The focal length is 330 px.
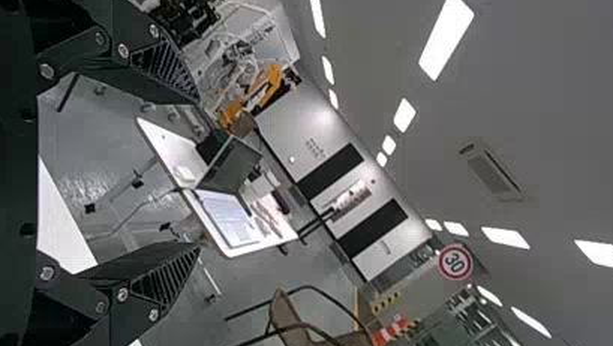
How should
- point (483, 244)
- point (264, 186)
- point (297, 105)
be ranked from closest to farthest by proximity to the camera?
point (264, 186), point (483, 244), point (297, 105)

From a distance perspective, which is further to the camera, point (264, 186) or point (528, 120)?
point (528, 120)

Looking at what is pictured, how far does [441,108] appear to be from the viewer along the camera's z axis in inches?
157.52

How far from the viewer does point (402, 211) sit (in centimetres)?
941.6

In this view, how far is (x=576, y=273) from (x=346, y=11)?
4.349 metres

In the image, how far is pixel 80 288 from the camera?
0.106 meters

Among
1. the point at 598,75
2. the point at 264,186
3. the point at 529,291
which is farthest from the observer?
the point at 529,291

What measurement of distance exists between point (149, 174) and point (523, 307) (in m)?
6.971

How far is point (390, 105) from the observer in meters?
5.473

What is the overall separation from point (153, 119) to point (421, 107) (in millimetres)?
3366

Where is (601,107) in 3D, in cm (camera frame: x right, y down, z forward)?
(189.6, -42.5, 204.6)

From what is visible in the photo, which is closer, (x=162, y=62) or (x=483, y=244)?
(x=162, y=62)

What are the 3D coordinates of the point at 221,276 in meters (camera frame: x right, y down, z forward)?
(-0.661, 0.800, 2.528)

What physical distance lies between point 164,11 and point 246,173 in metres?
2.169

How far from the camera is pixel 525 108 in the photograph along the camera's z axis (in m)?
2.679

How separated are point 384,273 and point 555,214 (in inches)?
259.42

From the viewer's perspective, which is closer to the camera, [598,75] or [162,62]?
[162,62]

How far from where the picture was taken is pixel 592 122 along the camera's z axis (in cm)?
217.9

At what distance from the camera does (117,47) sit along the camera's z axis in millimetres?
125

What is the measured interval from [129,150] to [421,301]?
266.21 inches

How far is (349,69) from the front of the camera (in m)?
6.049

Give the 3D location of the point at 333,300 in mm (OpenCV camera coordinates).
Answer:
(176, 832, 2124)

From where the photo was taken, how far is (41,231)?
429 millimetres
